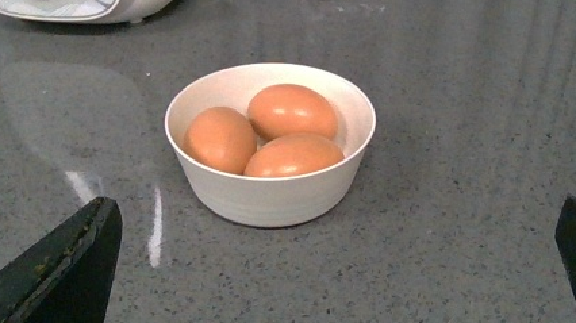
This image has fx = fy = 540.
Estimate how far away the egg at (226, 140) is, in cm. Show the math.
True size ≈ 4.0 cm
Endpoints: (191, 123), (252, 153)
Apparent size = sqrt((252 - 191)^2 + (153 - 123)^2) = 68 px
Depth = focal length * true size / apparent size = 540 * 4.0 / 68 = 31.8 cm
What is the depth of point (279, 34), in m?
0.51
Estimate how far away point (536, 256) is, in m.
0.27
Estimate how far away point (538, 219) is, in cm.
29.6
